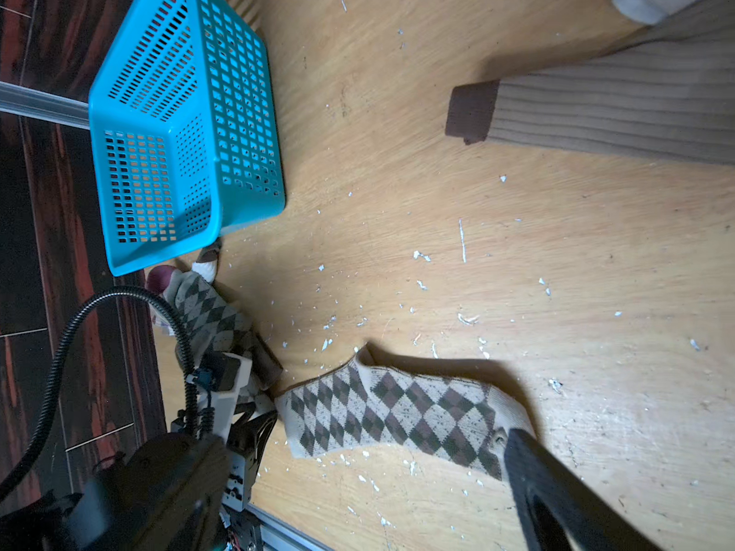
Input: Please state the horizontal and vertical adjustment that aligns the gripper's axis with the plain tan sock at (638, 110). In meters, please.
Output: right: 0.15 m, up: 0.09 m
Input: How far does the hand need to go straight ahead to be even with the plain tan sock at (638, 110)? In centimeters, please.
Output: 13 cm
